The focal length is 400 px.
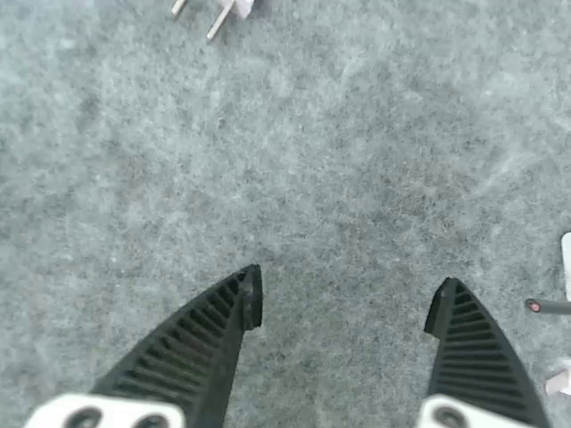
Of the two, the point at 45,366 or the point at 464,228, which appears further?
the point at 464,228

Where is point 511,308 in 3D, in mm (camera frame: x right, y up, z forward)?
(84, -36, 156)

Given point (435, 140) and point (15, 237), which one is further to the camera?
point (435, 140)

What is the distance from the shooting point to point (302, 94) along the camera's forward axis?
0.139 meters

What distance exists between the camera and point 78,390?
119 millimetres

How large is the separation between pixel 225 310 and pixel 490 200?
0.363 ft

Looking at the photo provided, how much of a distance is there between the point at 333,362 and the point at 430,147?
85 mm

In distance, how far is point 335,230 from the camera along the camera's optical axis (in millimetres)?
140

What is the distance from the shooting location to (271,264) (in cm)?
13.4

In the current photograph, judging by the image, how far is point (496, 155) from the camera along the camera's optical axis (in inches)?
6.18

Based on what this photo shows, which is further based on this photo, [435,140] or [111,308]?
[435,140]

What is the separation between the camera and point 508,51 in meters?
0.160

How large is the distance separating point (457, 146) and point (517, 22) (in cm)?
6.0

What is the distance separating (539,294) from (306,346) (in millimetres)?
96

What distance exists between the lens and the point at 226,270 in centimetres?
13.0

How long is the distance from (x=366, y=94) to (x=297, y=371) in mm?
100

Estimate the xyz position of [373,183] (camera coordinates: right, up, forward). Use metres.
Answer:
(0.028, 0.011, 0.144)

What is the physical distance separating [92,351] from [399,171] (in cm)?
11.6

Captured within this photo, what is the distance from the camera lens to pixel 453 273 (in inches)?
5.93

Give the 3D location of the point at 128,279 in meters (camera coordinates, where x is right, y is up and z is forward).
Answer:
(-0.051, -0.020, 0.123)

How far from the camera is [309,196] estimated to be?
138 millimetres
